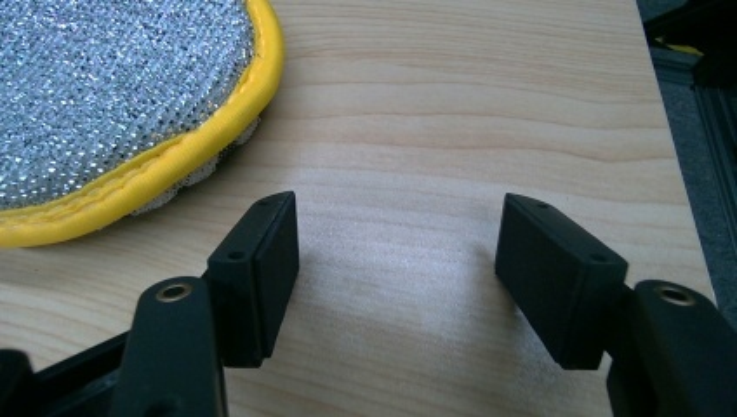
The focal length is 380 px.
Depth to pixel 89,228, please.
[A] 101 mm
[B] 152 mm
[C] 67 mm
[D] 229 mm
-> [A]
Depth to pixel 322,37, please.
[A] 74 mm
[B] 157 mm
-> [B]
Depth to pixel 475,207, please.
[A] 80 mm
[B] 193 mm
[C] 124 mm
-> [C]
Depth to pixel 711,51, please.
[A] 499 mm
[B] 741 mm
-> [B]
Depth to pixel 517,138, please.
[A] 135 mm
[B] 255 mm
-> [A]
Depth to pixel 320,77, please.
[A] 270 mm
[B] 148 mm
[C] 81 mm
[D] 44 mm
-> [B]
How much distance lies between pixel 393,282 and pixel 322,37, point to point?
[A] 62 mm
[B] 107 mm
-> [B]
